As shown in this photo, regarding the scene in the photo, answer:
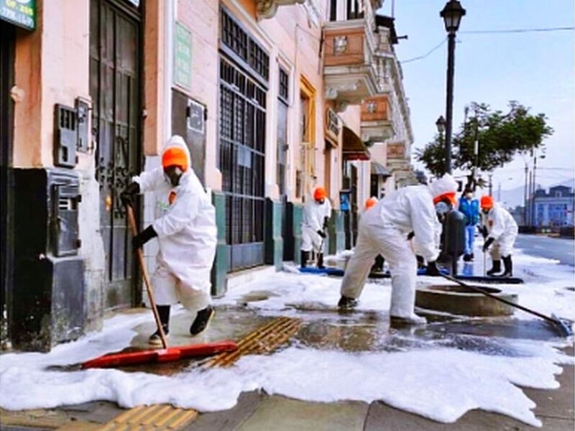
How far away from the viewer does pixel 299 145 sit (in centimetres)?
1278

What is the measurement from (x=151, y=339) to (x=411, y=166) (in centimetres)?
4294

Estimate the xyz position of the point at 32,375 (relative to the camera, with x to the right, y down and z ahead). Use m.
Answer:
(-1.60, 1.00, 3.68)

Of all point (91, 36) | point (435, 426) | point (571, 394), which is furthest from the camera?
point (91, 36)

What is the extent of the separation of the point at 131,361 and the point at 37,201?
4.55ft

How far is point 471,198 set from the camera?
15.6 meters

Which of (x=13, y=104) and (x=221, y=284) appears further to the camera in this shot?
(x=221, y=284)

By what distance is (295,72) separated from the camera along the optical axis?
478 inches

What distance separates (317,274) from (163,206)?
5.38 meters

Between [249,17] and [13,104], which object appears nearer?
[13,104]

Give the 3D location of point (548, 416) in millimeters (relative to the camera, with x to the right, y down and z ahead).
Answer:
(1481, 1139, 3322)

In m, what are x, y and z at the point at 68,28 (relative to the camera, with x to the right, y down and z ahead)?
(-1.74, -1.49, 4.65)

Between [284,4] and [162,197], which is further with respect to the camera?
[284,4]

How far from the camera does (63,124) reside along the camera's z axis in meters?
4.53

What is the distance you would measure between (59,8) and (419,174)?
3928cm

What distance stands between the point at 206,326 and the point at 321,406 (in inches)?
85.2

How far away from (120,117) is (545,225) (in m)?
65.5

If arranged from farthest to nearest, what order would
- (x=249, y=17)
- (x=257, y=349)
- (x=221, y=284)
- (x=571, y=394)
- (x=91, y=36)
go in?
1. (x=249, y=17)
2. (x=221, y=284)
3. (x=91, y=36)
4. (x=257, y=349)
5. (x=571, y=394)

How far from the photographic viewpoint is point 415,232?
6.05m

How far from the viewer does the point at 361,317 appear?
6.27 m

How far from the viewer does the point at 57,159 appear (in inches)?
176

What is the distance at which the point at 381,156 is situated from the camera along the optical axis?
32.6 m

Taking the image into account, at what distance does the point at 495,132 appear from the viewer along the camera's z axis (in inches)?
1085
